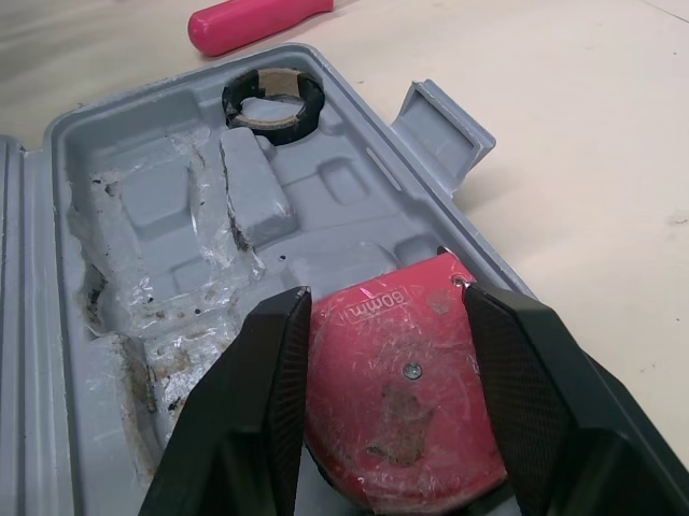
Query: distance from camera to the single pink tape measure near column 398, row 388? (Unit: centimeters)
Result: roughly 9.6 centimeters
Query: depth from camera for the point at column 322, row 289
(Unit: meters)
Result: roughly 0.129 meters
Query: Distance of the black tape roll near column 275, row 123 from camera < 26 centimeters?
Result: yep
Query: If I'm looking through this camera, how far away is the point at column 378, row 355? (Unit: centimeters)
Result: roughly 10.2 centimeters
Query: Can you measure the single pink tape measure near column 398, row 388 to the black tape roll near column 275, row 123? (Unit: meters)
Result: roughly 0.127 meters
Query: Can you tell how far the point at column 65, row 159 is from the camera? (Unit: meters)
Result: roughly 0.168 meters
